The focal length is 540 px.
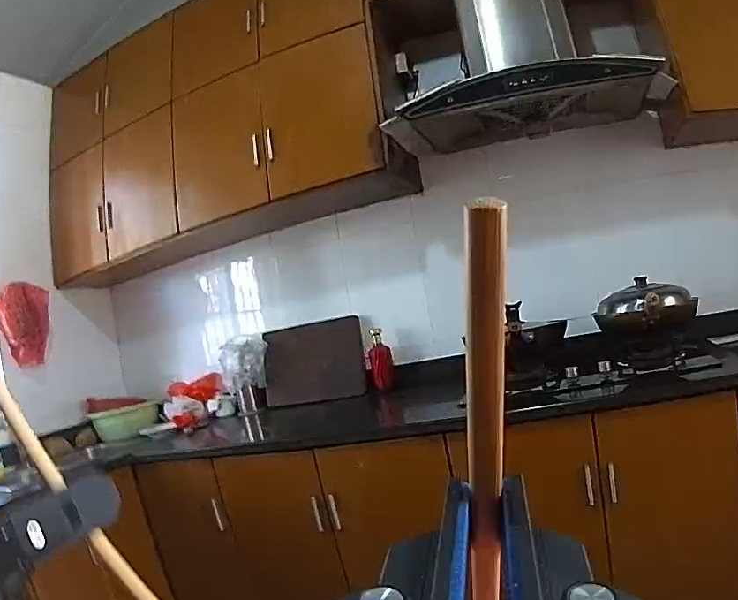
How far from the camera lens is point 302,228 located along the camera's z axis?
2.165 meters

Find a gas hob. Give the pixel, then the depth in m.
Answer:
(600,375), 1.373 m

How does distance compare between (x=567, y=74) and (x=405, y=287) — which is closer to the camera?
(x=567, y=74)

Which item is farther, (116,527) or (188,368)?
(188,368)

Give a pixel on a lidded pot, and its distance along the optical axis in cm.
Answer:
(646, 305), 135.2 cm

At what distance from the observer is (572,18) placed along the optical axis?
1.778m

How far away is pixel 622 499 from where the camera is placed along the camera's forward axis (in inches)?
47.13

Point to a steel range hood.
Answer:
(522, 56)

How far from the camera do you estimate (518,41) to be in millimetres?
1545

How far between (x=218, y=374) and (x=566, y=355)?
1.443 metres

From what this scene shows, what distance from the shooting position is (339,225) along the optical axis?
210.4cm

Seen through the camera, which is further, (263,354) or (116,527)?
(263,354)

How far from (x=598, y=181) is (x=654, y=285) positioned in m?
0.524

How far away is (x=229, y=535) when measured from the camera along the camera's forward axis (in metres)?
1.616

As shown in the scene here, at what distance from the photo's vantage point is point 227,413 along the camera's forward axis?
215.5 cm

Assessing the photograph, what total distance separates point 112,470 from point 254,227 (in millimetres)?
1028

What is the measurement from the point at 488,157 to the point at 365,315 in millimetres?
737

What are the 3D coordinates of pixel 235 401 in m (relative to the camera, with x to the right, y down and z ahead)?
(-0.558, 0.399, 2.172)

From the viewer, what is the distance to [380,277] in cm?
203.6

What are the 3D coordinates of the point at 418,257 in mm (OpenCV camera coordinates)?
(179, -154, 1982)
